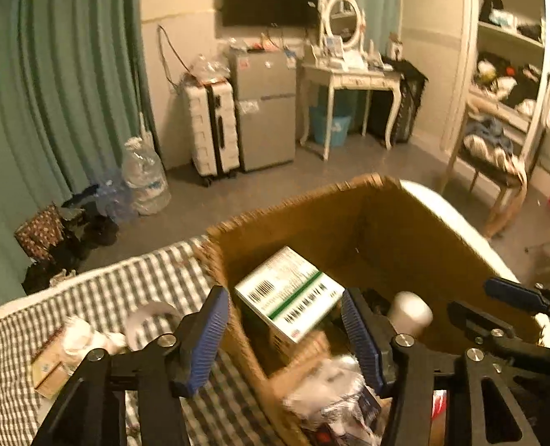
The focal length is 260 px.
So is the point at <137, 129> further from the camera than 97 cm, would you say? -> yep
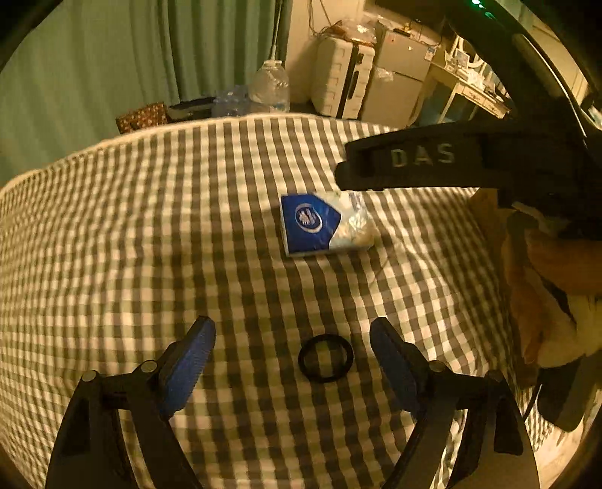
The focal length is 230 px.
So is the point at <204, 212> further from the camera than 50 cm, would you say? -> nope
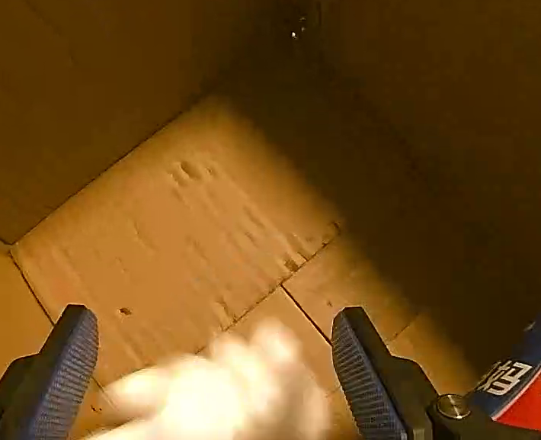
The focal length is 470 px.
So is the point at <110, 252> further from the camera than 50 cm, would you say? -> nope
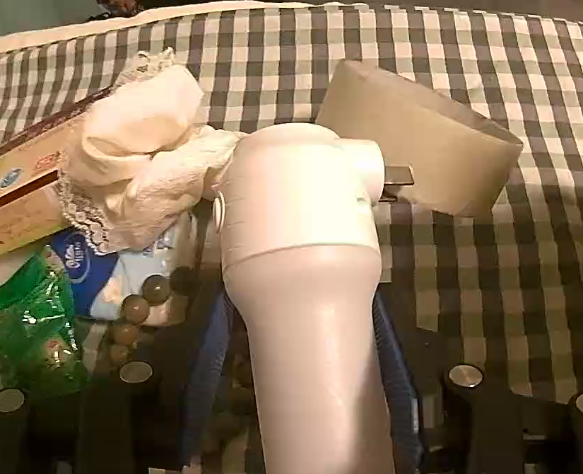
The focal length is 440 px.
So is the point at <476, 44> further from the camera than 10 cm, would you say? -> yep
